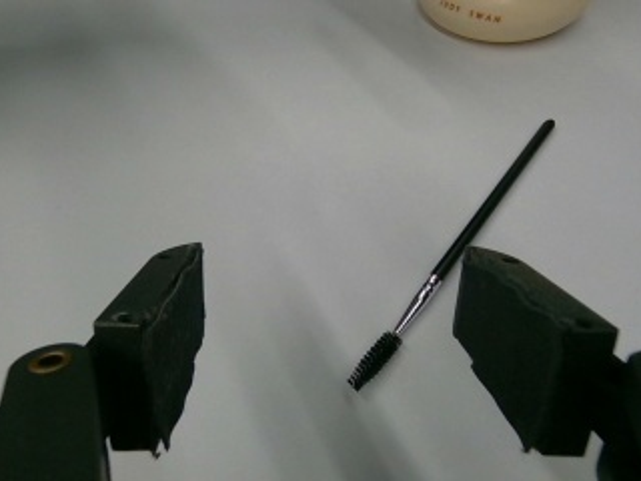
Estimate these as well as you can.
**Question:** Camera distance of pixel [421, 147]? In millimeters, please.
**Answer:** 225

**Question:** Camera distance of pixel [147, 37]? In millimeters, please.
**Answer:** 302

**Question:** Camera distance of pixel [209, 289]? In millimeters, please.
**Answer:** 184

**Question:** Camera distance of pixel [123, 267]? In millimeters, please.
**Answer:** 193

